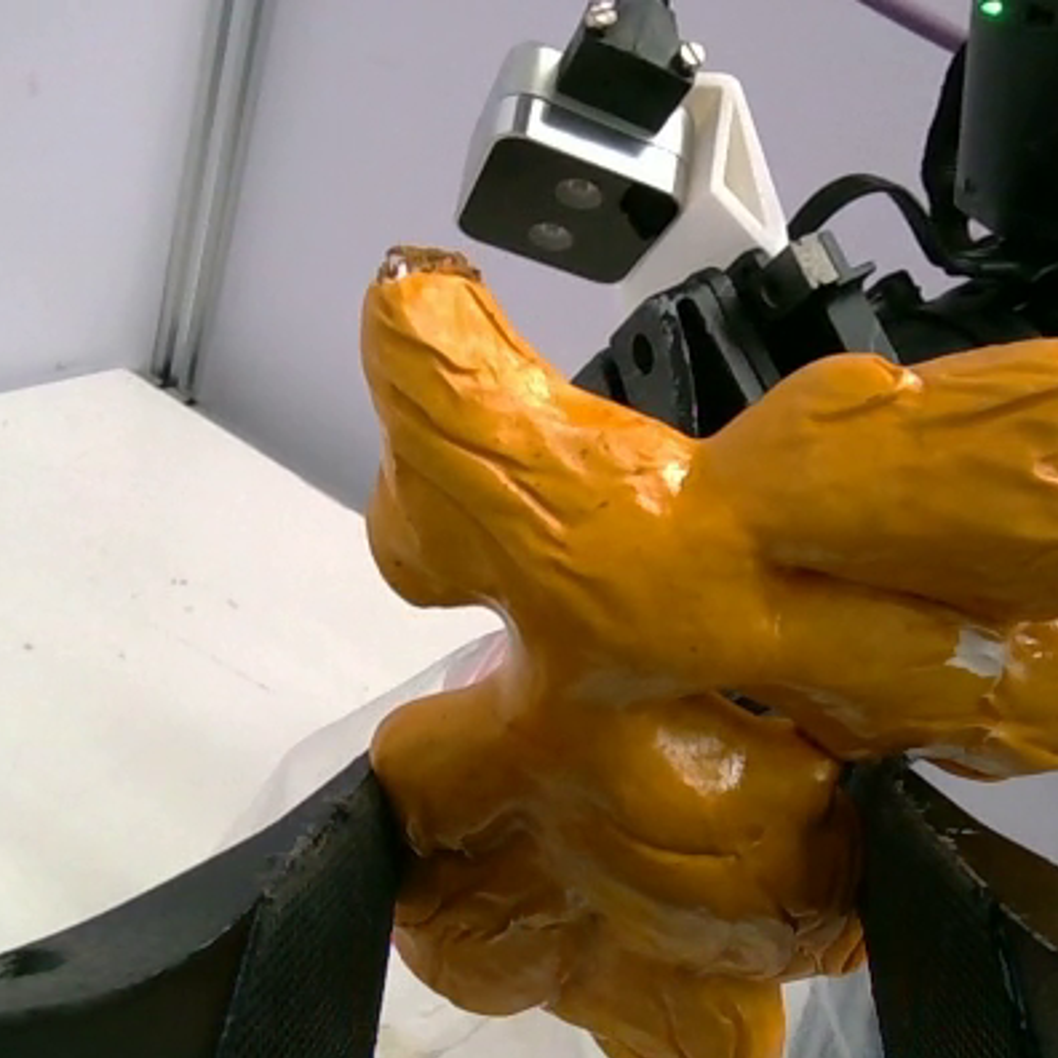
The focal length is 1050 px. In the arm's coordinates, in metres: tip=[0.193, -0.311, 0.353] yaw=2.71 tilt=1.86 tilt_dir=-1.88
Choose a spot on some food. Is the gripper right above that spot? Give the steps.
Food: at (912, 559)
Going straight down, the gripper lands at: (632, 773)
Gap right in the picture ≈ 0.012 m
Gap up in the picture ≈ -0.018 m (measured in the arm's xy plane; from this camera angle, the point appears above the landing spot)
Picture right, in the arm's axes = (cos(yaw), sin(yaw)) = (cos(2.71), sin(2.71)) = (-0.908, 0.418)
Picture up, in the arm's axes = (-sin(yaw), cos(yaw)) = (-0.418, -0.908)
Move = gap right × picture right + gap up × picture up = 0.012 × (-0.908, 0.418) + (-0.018) × (-0.418, -0.908) = (-0.003, 0.021) m
New position = tip + move = (0.193, -0.311) + (-0.003, 0.021) = (0.190, -0.290) m
Distance to move = √((-0.003)² + 0.021²) = 0.021 m
Lined up (within 0.02 m)? 0.021 ≥ 0.02, so no
